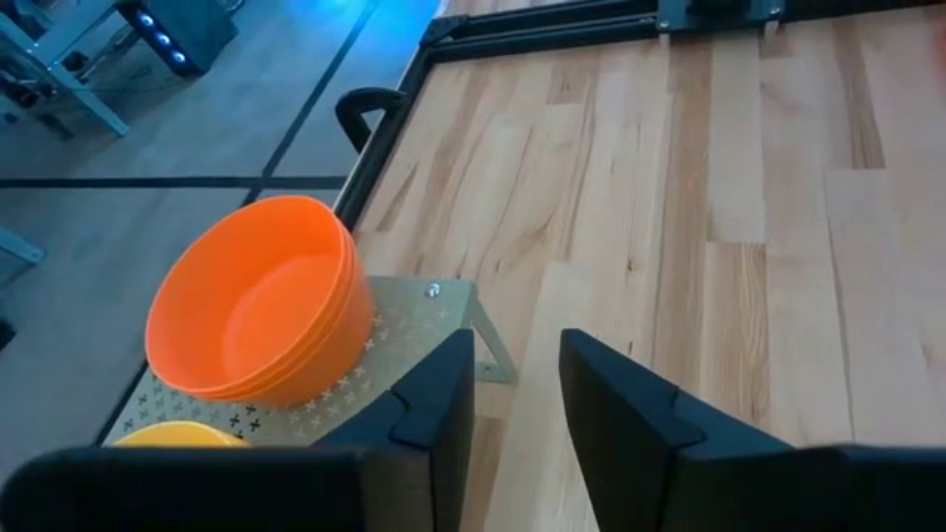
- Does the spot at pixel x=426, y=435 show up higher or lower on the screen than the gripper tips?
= lower
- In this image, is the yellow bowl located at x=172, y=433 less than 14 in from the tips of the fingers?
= yes
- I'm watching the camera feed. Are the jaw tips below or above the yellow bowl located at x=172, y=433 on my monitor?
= above
